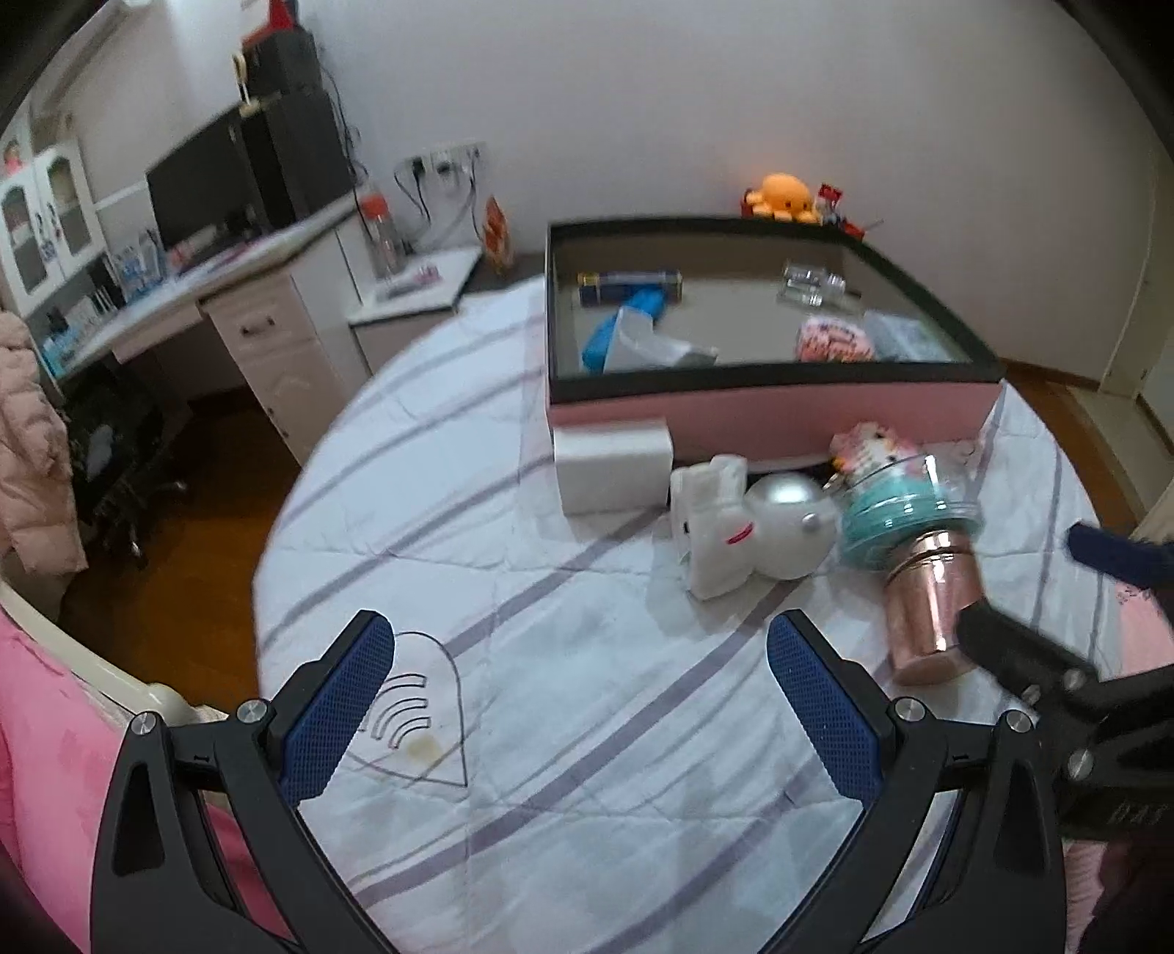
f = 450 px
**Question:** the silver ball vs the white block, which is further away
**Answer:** the white block

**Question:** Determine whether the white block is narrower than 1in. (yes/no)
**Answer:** no

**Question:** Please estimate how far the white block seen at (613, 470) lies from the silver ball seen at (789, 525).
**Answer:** 2.9in

